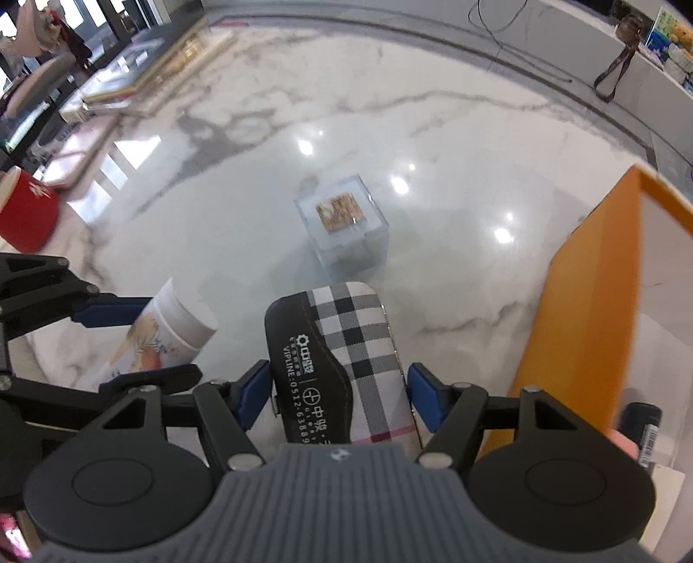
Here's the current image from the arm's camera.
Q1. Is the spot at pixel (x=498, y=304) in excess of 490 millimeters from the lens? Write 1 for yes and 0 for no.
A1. 0

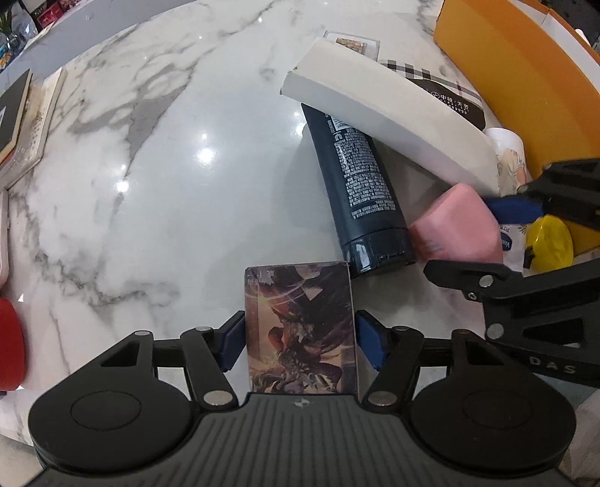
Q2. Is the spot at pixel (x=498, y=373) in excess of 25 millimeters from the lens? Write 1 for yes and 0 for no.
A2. 1

